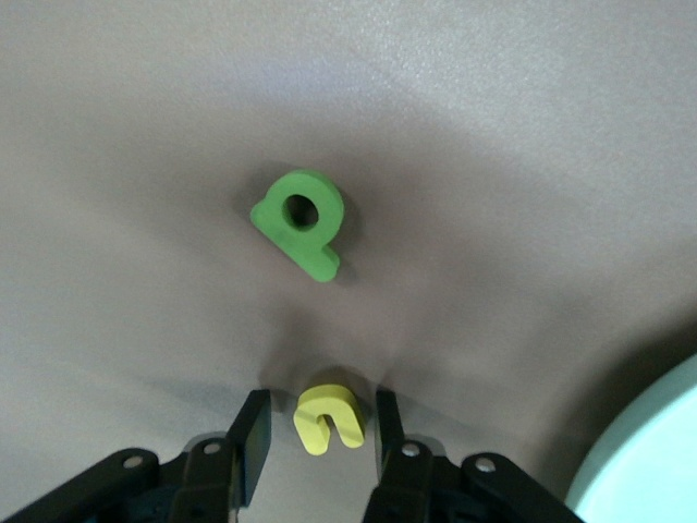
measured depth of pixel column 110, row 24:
0.121 meters
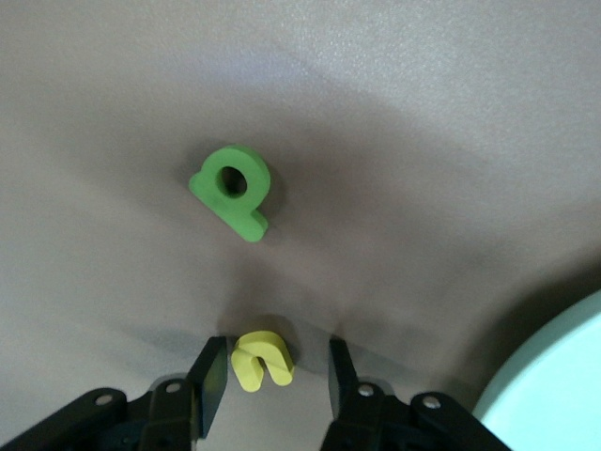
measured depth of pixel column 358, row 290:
0.145 meters
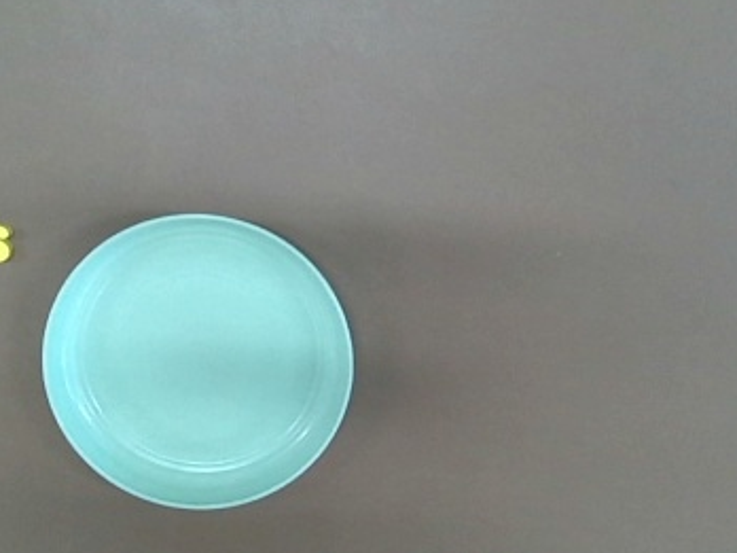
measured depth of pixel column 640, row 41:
0.526 meters
